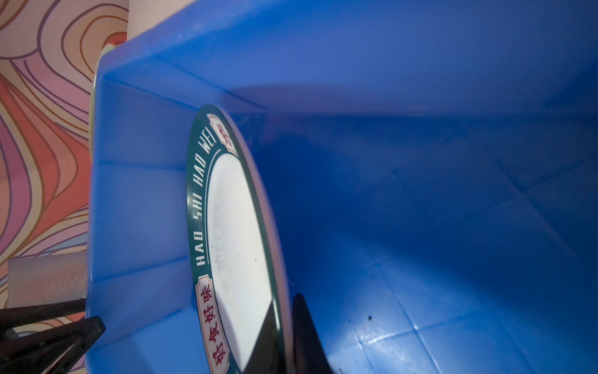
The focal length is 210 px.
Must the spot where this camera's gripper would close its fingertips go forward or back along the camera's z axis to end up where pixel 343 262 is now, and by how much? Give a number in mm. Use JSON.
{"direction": "forward", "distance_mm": 44}

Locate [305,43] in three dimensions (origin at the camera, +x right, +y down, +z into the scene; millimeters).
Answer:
(6, -44, 68)

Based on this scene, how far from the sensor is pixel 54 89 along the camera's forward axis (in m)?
0.40

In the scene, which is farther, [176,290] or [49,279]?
[49,279]

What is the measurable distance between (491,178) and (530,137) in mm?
20

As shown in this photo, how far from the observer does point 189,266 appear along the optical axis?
0.23m

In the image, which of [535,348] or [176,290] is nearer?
[535,348]

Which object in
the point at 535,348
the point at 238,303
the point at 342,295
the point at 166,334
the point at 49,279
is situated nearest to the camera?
the point at 535,348

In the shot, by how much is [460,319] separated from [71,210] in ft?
2.18

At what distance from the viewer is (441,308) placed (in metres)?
0.11

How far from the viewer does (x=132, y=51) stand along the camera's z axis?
0.12 meters

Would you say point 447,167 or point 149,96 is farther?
point 149,96

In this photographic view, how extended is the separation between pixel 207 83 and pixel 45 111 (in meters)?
0.50

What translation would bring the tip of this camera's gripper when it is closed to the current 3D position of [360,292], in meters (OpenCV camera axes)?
(0.047, 0.012, 0.037)

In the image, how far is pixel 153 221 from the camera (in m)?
0.20

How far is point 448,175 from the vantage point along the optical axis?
105mm

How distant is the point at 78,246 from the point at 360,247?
0.64m

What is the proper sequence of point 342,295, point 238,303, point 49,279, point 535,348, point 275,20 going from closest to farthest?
point 275,20 → point 535,348 → point 342,295 → point 238,303 → point 49,279

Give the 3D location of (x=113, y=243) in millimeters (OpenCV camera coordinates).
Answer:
(-152, 47, 183)

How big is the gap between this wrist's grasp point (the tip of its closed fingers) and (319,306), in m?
0.07

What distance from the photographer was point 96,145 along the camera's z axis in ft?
0.53

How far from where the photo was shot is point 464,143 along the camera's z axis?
0.330 feet

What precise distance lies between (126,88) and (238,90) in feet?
0.33

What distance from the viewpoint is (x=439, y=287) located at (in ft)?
0.35

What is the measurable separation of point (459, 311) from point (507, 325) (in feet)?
0.05

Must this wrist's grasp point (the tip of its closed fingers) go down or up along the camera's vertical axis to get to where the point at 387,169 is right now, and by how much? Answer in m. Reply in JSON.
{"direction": "up", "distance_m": 0.060}

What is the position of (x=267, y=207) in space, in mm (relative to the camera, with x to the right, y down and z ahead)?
(-8, 7, 76)
